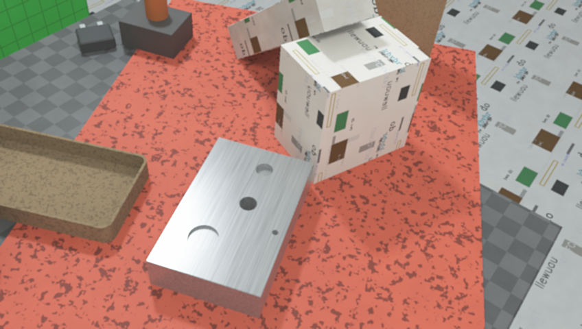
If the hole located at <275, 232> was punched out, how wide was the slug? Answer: about 6mm
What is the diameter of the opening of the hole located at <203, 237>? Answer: about 27mm
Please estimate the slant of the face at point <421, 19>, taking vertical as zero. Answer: about 0 degrees
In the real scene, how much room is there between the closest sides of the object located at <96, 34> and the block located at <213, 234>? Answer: about 240mm
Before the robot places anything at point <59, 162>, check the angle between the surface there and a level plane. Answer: about 0 degrees
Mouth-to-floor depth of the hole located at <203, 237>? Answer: about 3mm
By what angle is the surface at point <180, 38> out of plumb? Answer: about 0 degrees
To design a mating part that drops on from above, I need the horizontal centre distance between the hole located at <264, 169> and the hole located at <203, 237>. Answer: about 96mm
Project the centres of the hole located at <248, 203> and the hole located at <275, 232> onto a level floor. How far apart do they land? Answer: about 40mm
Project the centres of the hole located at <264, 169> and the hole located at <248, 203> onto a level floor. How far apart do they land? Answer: about 45mm
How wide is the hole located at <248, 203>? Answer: about 16mm
